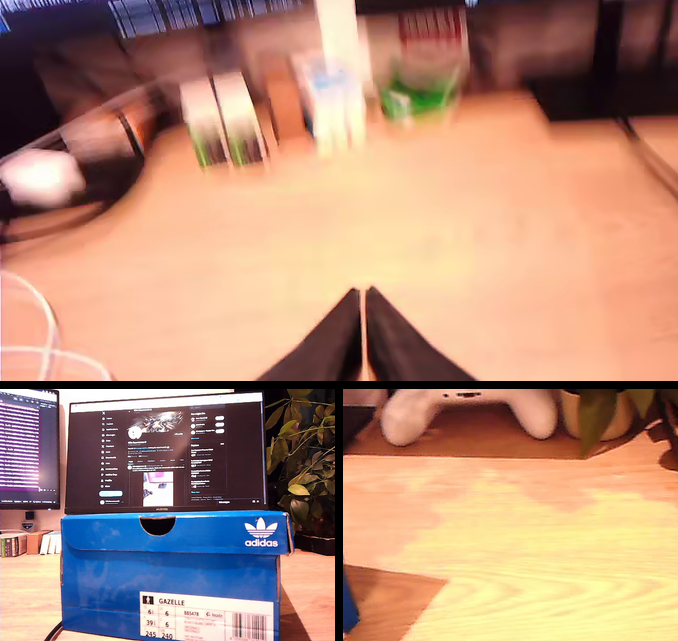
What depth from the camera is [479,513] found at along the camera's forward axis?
1.488 feet

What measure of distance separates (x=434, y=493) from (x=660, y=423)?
0.769 feet

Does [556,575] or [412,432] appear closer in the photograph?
[556,575]

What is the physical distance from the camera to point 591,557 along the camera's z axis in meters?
0.390

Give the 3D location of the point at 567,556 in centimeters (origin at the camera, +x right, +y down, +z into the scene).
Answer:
(3.8, 2.8, 39.4)

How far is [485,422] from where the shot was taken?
60.7cm

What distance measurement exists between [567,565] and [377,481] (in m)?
0.203

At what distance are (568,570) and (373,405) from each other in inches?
13.95

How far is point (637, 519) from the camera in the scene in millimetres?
425

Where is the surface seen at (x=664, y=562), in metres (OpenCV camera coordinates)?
(0.101, 0.031, 0.378)

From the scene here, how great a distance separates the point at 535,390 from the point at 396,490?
0.526 feet

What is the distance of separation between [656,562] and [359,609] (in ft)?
0.621

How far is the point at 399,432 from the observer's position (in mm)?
562

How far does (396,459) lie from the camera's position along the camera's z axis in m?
0.547

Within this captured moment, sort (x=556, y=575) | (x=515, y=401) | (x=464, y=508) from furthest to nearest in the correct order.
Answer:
(x=515, y=401)
(x=464, y=508)
(x=556, y=575)

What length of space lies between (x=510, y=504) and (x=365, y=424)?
22.1 cm

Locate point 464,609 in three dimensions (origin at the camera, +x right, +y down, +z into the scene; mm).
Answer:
(-28, 57, 356)

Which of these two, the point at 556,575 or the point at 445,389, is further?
the point at 445,389

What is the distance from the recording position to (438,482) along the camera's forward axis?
0.501 meters

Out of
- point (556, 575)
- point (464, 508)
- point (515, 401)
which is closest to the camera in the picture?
point (556, 575)

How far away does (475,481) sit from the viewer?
0.498m

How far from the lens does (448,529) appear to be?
437 millimetres

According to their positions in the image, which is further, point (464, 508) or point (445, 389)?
point (445, 389)
